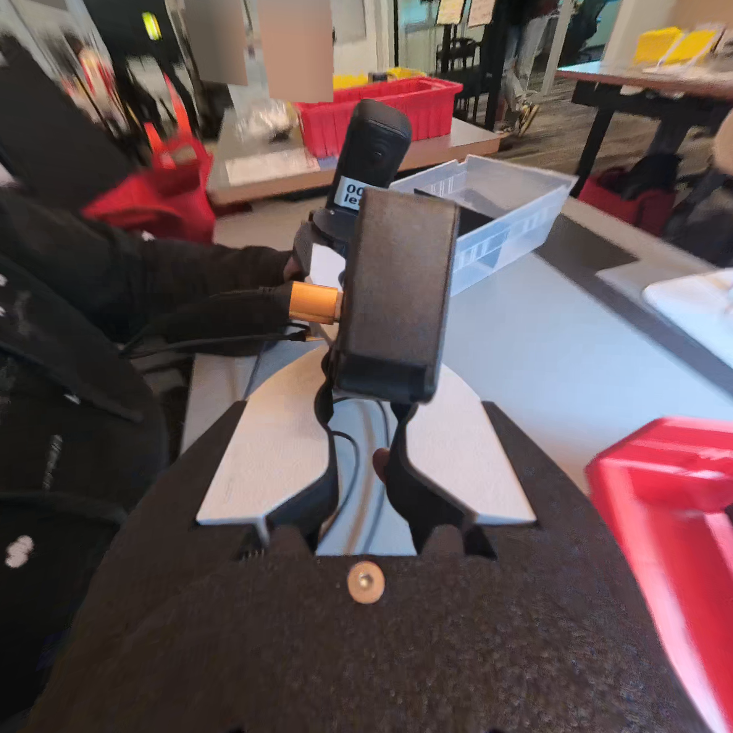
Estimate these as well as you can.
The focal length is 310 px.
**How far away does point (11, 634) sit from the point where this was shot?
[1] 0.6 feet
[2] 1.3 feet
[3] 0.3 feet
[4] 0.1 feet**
1

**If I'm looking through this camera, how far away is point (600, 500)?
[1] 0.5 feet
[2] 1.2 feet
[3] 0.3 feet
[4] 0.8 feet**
4

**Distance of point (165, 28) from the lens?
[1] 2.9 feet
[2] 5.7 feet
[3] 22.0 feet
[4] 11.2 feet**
4

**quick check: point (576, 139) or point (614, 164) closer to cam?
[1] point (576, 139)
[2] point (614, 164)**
2

